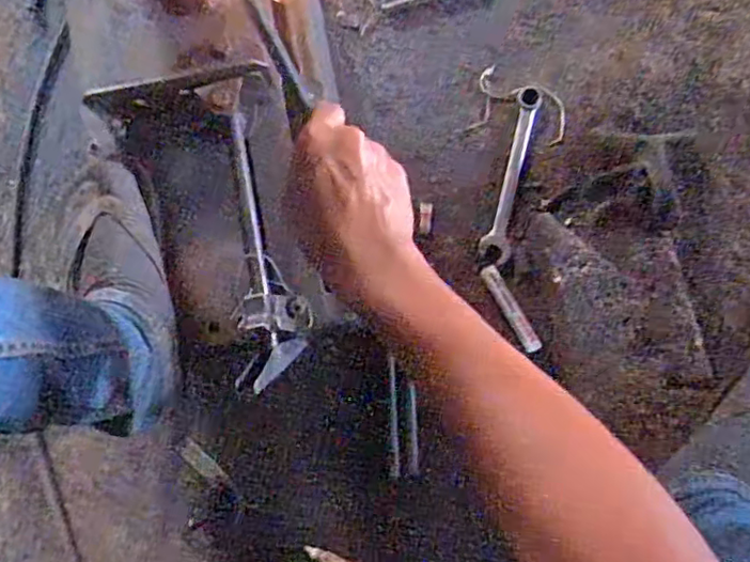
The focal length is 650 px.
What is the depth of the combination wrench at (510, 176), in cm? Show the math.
Opposite edges: (532, 87), (495, 263)
True size across the line of sight: about 19.3 cm
Apparent size = sqrt((532 - 495)^2 + (263 - 87)^2) = 180 px
Depth = focal length * true size / apparent size = 650 * 19.3 / 180 = 69.7 cm
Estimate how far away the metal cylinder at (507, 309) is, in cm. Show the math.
Opposite edges: (484, 267), (536, 352)
True size across the line of sight: about 10.3 cm
Apparent size = sqrt((536 - 484)^2 + (352 - 267)^2) = 100 px
Depth = focal length * true size / apparent size = 650 * 10.3 / 100 = 67.0 cm
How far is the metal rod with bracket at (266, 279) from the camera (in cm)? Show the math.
Opposite edges: (239, 110), (243, 386)
True size across the line of sight: about 25.6 cm
Apparent size = sqrt((243 - 239)^2 + (386 - 110)^2) = 276 px
Depth = focal length * true size / apparent size = 650 * 25.6 / 276 = 60.3 cm
